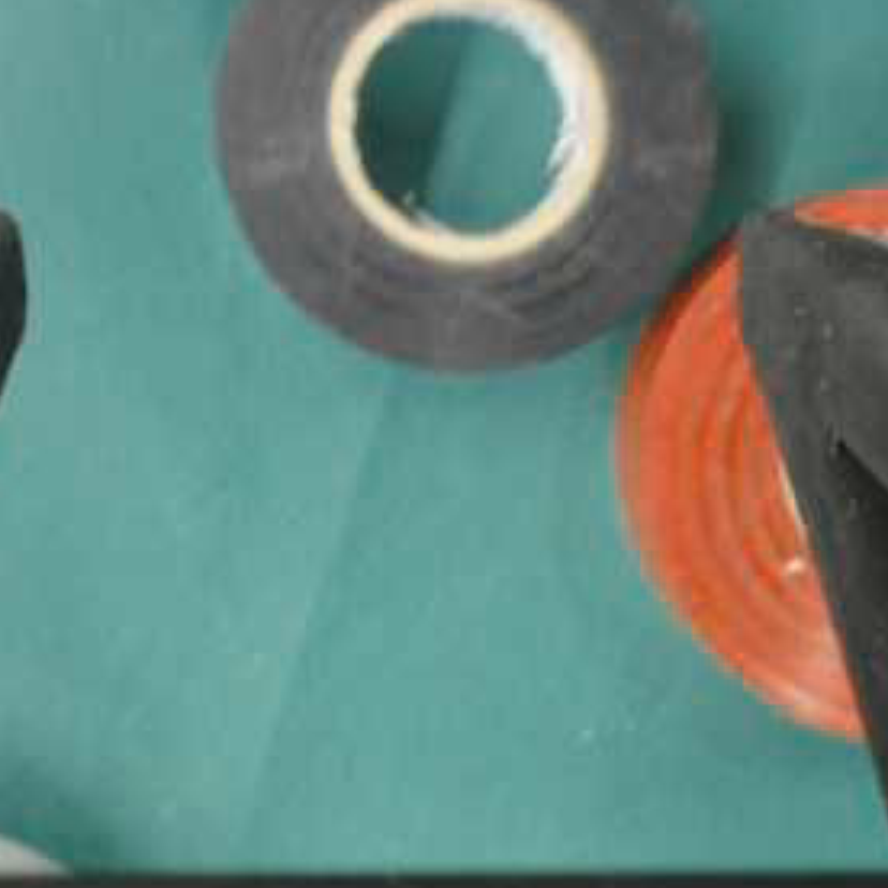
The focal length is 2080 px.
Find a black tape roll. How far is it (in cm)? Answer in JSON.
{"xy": [278, 56], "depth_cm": 26.5}
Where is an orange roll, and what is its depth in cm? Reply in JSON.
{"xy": [709, 477], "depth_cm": 26.8}
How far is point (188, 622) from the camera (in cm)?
28.0
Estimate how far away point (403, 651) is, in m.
0.283
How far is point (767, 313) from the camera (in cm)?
14.6
